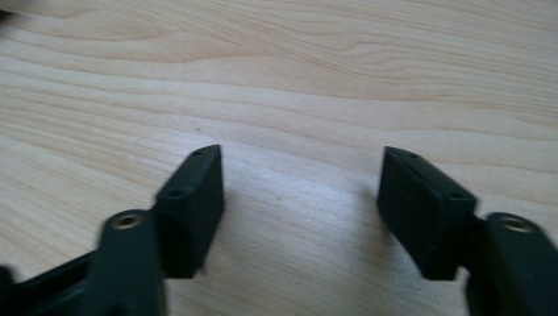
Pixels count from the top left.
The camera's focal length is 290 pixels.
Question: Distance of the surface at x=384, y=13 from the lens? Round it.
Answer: 0.16 meters.

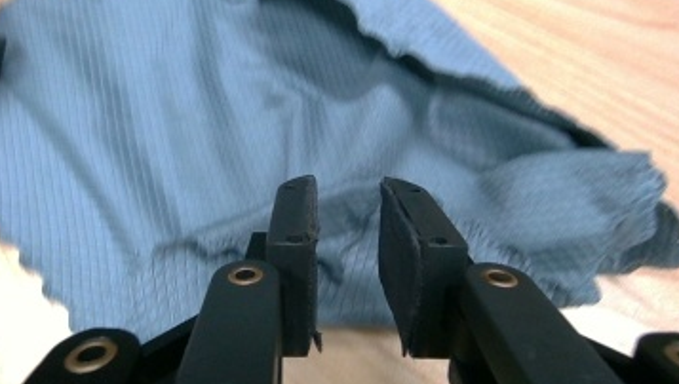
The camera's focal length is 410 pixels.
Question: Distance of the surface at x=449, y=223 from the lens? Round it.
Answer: 0.08 meters.

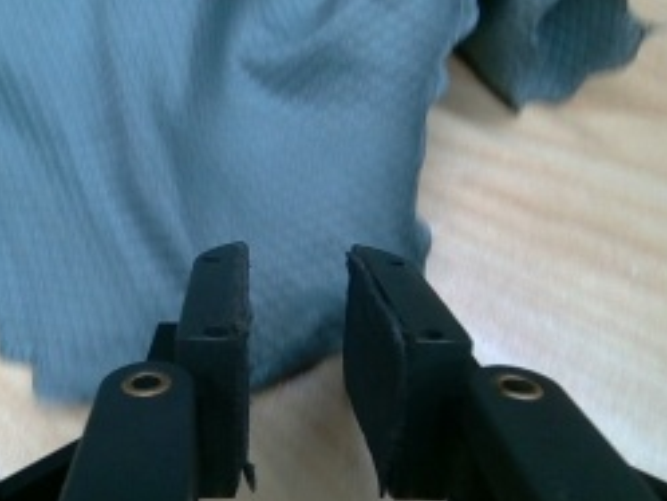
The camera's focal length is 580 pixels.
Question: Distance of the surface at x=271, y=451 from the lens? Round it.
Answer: 0.10 meters.

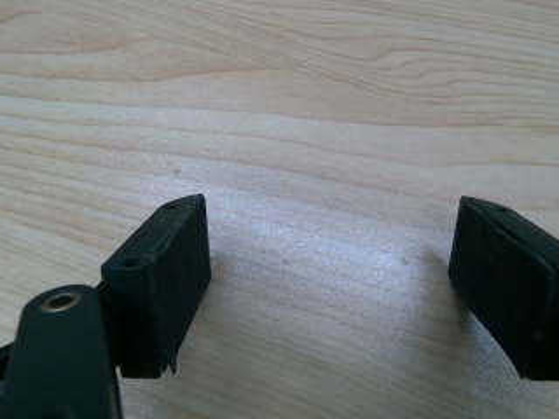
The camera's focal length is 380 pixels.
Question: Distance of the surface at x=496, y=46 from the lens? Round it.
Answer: 0.15 meters.

